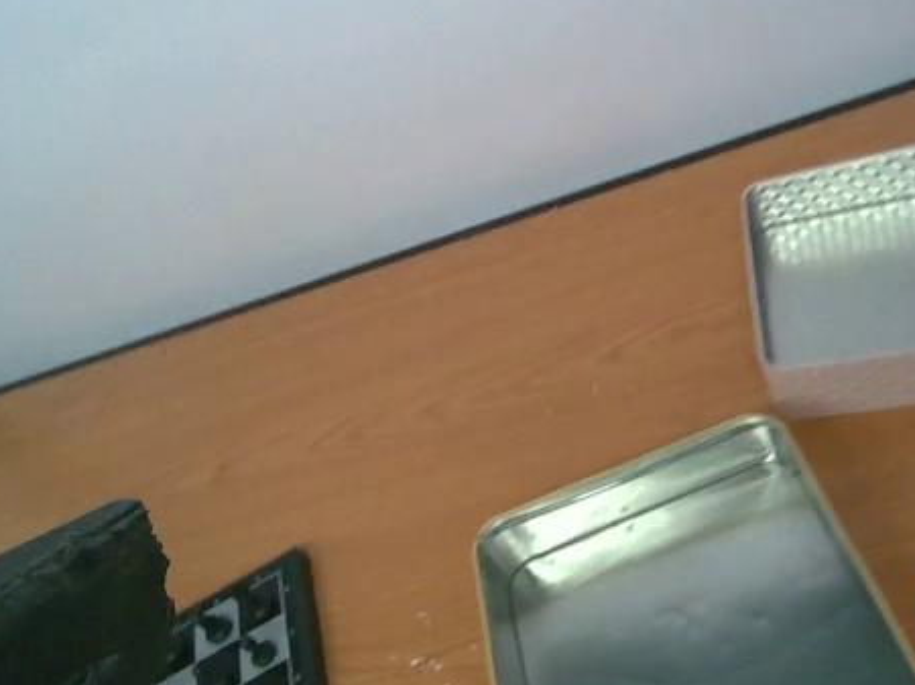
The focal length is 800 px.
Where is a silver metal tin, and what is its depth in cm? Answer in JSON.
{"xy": [688, 616], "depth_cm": 42.0}
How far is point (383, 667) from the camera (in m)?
0.468
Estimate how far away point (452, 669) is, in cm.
45.1
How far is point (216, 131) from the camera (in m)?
0.696
